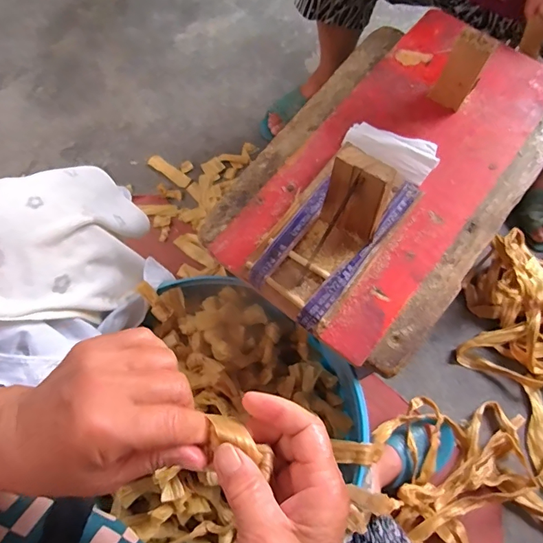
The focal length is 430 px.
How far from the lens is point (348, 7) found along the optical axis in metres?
0.72

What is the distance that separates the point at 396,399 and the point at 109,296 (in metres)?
0.55

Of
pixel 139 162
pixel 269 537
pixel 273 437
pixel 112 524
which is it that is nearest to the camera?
pixel 269 537

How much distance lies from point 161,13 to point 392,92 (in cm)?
86.8

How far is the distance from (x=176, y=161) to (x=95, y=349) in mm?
734

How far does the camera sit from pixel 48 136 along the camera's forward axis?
0.96 m

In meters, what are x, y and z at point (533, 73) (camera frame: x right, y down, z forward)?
(0.272, -0.206, 0.450)

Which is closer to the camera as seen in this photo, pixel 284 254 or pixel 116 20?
pixel 284 254

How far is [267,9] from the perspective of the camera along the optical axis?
1.07 metres

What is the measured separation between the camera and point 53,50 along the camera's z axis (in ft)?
3.38

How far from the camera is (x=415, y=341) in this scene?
0.37 meters

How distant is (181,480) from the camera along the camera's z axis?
1.419 ft

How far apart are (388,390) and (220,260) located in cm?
53.2

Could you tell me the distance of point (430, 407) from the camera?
2.345ft

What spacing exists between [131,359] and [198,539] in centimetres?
28.7

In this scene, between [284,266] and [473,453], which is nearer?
[284,266]

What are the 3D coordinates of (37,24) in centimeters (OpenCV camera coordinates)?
(-57.6, -60.8, 106.4)

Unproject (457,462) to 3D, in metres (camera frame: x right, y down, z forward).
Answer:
(0.302, 0.311, 0.702)

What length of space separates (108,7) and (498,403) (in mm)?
1250

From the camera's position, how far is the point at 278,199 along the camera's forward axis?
15.82 inches

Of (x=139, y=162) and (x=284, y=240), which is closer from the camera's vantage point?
(x=284, y=240)

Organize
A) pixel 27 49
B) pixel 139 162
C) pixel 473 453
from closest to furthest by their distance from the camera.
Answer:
pixel 473 453 → pixel 139 162 → pixel 27 49

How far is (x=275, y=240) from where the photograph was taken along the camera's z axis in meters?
0.36
